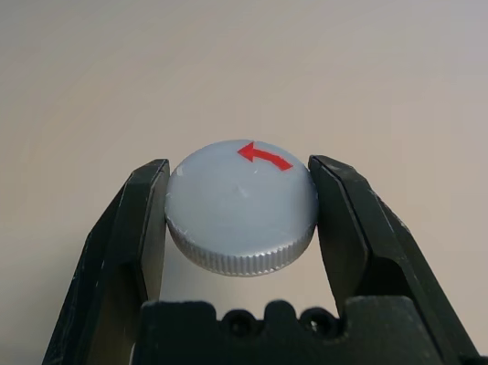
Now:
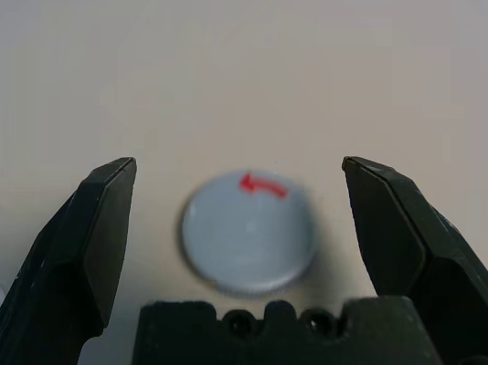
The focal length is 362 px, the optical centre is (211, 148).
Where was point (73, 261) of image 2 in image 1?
on the gripper
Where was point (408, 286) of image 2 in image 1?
on the gripper
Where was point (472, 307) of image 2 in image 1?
on the gripper
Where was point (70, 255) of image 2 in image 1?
on the gripper
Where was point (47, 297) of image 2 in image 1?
on the gripper
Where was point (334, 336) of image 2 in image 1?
on the gripper
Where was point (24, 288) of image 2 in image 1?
on the gripper
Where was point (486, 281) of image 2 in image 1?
on the gripper
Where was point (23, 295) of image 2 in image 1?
on the gripper
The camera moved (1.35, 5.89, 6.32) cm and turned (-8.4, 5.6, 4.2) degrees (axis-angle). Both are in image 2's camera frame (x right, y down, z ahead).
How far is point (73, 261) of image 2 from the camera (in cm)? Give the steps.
In image 1: it moves with the camera, so can't triangulate
Depth by eye ~ 7.2 cm
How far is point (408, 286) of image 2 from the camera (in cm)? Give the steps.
In image 1: it moves with the camera, so can't triangulate
Depth by eye ~ 7.7 cm
